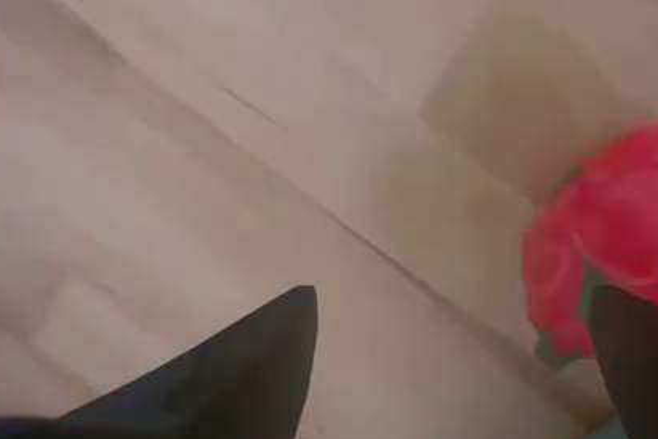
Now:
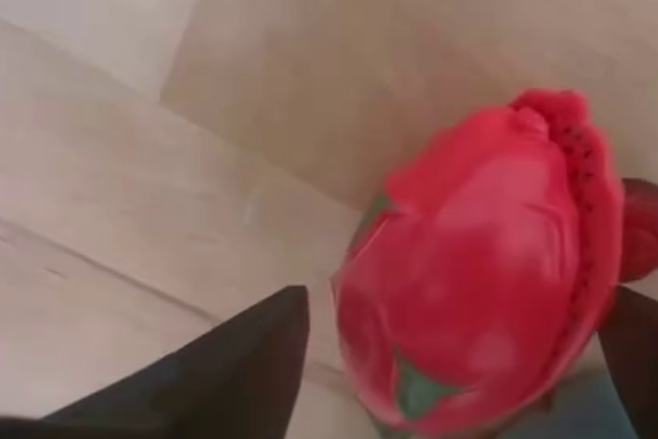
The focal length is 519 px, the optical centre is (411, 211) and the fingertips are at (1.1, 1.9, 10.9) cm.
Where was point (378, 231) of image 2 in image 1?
[573, 190]
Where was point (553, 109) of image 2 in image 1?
out of view
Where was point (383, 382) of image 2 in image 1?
[568, 289]
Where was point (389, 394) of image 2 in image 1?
[572, 298]
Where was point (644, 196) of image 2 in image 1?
out of view
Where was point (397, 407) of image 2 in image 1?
[576, 313]
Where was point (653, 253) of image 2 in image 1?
out of view
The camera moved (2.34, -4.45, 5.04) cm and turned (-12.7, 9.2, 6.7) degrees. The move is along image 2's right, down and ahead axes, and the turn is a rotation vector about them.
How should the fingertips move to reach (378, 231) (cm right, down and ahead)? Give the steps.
Same point in image 1: (573, 190)
Lens distortion: small
With the camera's turn undone = (573, 190) rotated by (12.7, -9.2, -6.7) degrees = (479, 60)
Disparity in y = 60 − 231 = -171 px
Pixels from centre = 60 − 211 = -151 px
Depth = (focal length × move down − pixels from centre × move ahead) ÷ disparity = (519 × (-4.45) − (-151) × 5.04) ÷ (-171) = (-2309.55 − (-761.04)) ÷ (-171) = -1548.51 ÷ (-171) = 9.1 cm
Right of the camera = (x − centre x) × depth ÷ focal length = (378 − 411) × 9.1 ÷ 519 = -0.6 cm
Down from the camera = (y − centre y) × depth ÷ focal length = (231 − 211) × 9.1 ÷ 519 = 0.4 cm
Offset = (right, down, depth) − fingertips = (-0.6, 0.4, 9.1) − (1.1, 1.9, 10.9) = (-1.7, -1.5, -1.8) cm
Is that point where the fingertips would close? no
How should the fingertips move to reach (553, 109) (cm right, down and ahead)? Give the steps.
Same point in image 1: out of view, so can't triangulate
Depth by eye ≈ 9.1 cm
Right of the camera = (x − centre x) × depth ÷ focal length = (553 − 411) × 9.1 ÷ 519 = 2.5 cm
Down from the camera = (y − centre y) × depth ÷ focal length = (109 − 211) × 9.1 ÷ 519 = -1.8 cm
Offset = (right, down, depth) − fingertips = (2.5, -1.8, 9.1) − (1.1, 1.9, 10.9) = (1.4, -3.7, -1.8) cm
Is that point where the fingertips would close? no
